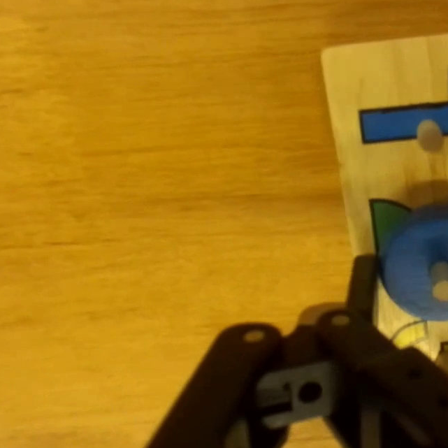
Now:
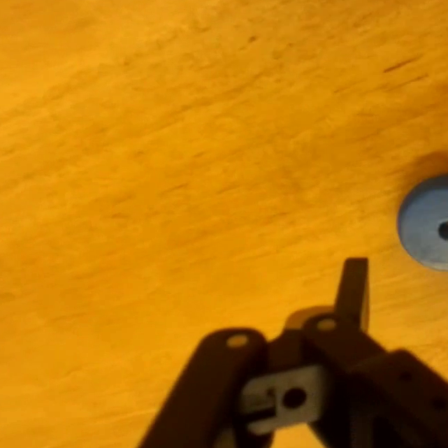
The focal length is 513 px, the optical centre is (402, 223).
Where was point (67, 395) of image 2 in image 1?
out of view
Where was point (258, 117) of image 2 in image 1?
out of view
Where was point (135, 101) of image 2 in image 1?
out of view
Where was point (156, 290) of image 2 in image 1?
out of view
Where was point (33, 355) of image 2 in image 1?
out of view
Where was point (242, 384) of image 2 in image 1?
on the gripper
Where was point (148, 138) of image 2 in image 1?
out of view
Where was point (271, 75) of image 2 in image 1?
out of view
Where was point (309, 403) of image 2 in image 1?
on the gripper
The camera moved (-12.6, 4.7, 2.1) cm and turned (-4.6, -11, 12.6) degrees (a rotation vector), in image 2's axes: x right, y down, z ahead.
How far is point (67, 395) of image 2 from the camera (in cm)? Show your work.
Match in image 1: out of view, so can't triangulate
Depth ≈ 25.2 cm
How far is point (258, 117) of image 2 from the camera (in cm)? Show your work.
Match in image 1: out of view, so can't triangulate
Depth ≈ 17.4 cm
